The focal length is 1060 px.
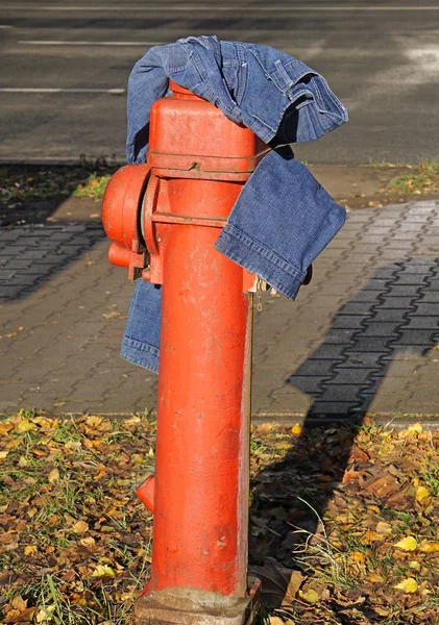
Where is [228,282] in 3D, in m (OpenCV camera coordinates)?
(0.02, -0.07, 2.62)

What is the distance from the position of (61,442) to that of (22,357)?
1229 millimetres

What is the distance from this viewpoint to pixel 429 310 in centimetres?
593

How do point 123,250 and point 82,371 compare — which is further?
point 82,371

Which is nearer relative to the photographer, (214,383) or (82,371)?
(214,383)

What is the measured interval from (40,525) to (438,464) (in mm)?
1518

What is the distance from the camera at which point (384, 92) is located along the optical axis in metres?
13.8

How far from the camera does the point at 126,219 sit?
8.73 feet

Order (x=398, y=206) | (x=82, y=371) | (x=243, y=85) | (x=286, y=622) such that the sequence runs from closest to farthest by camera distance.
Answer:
(x=243, y=85), (x=286, y=622), (x=82, y=371), (x=398, y=206)

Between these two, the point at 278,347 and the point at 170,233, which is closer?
the point at 170,233

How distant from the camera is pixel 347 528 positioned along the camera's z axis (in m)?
3.68

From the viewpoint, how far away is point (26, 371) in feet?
17.4

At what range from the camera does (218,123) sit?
2.49 m

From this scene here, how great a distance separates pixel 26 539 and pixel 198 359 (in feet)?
4.50

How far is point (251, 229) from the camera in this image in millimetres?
2516

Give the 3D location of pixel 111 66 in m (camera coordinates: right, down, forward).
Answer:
(-1.66, -3.77, 16.22)

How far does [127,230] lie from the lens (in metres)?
2.67

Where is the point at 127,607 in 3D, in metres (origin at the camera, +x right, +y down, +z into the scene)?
(-0.28, 0.89, 3.20)

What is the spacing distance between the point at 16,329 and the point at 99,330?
1.61 ft

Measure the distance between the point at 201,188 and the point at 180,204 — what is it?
0.07 meters

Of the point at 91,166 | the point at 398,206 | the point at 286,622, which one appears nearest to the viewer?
the point at 286,622

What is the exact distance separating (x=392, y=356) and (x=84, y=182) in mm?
4591

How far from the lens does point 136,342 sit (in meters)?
3.05
